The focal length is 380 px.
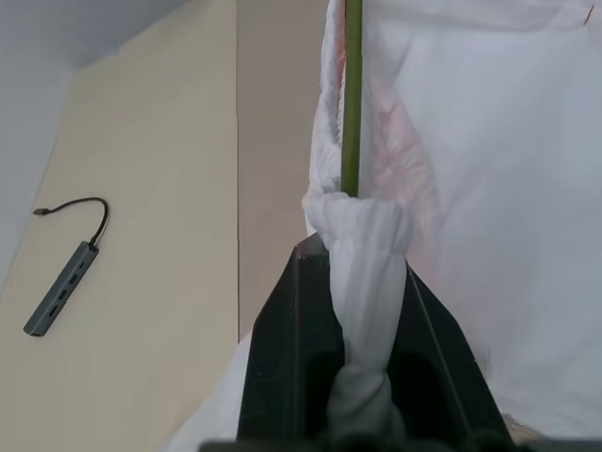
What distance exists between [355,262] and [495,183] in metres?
0.221

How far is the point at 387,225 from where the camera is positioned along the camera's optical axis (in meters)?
0.063

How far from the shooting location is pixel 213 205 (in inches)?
15.02

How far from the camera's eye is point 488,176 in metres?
0.249

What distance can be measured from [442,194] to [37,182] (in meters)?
0.607

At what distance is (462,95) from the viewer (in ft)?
0.857

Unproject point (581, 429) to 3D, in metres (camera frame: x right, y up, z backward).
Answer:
(0.130, -0.095, -0.172)

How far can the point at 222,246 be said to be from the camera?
1.140ft

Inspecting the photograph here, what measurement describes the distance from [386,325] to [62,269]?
18.74 inches

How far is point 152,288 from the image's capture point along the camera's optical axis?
37.0cm

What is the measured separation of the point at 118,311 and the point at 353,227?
1.244ft

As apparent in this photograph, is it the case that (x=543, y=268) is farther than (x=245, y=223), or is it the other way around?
(x=245, y=223)

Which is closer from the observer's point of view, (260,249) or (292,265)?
(292,265)

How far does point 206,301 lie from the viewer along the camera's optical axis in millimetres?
325

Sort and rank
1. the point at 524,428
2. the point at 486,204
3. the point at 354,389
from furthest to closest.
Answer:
the point at 486,204, the point at 524,428, the point at 354,389

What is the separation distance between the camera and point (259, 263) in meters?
0.316

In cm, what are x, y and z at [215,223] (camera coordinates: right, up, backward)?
(-8.2, 0.2, -36.7)

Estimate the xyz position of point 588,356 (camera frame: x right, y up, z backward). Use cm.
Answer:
(14.2, -6.5, -18.3)

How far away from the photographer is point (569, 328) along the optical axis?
7.55 inches

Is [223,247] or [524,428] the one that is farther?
[223,247]

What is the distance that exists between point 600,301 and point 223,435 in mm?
205

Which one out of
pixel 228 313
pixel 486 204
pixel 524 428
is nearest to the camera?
pixel 524 428
